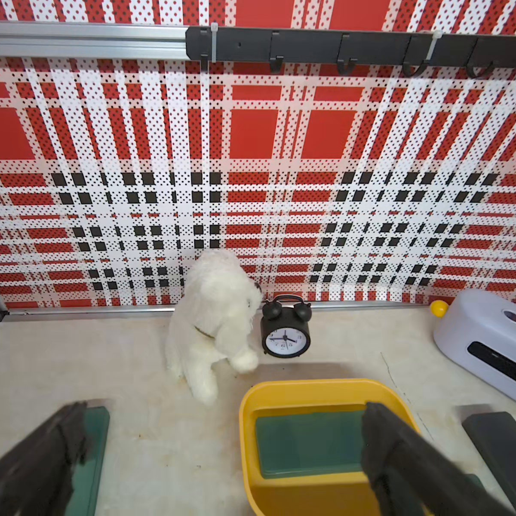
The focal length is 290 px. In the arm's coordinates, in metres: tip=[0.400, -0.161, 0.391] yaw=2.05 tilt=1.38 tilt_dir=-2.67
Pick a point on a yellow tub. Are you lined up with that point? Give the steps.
Yellow tub: at (338, 493)
Going straight down, the gripper lands: below the image
Offset right in the image ≈ 0.170 m
Offset up in the image ≈ 0.076 m
Image right, in the arm's axes = (cos(yaw), sin(yaw)) = (cos(2.05), sin(2.05)) = (-0.461, 0.887)
Image up, in the arm's axes = (-sin(yaw), cos(yaw)) = (-0.887, -0.461)
Move = offset right × image right + offset up × image up = 0.170 × (-0.461, 0.887) + 0.076 × (-0.887, -0.461) = (-0.146, 0.116) m
Goal = tip + move = (0.400, -0.161) + (-0.146, 0.116) = (0.254, -0.045) m
Distance to move = √((-0.146)² + 0.116²) = 0.186 m
Lined up (within 0.02 m)? 0.186 ≥ 0.02, so no
